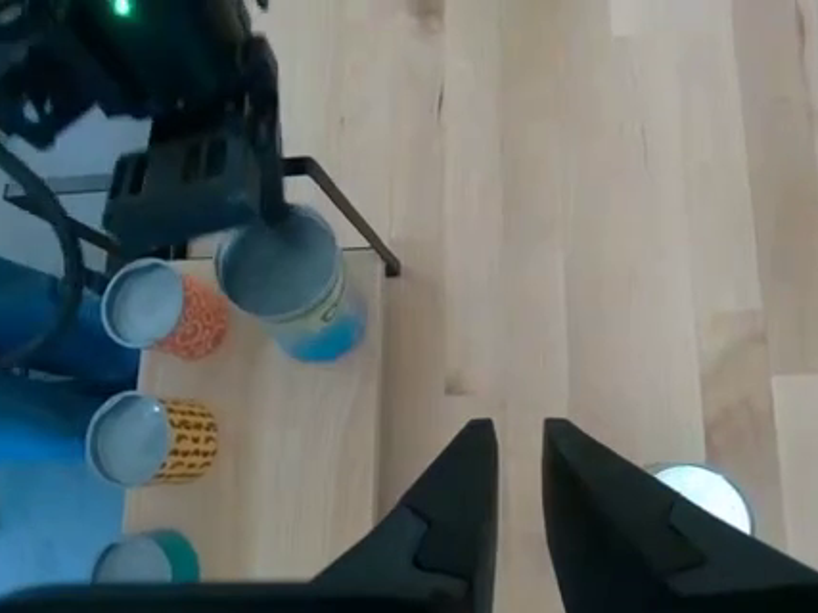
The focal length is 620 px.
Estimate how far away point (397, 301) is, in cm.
50.0
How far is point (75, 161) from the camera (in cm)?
152.0
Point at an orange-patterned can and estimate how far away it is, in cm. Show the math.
Pixel: (154, 433)
Opposite edges: (152, 397), (152, 483)
Apparent size = 483 − 397 = 86 px
True size ≈ 5.8 cm
Depth = focal length × true size / apparent size = 620 × 5.8 / 86 = 41.8 cm
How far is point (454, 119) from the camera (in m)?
0.522
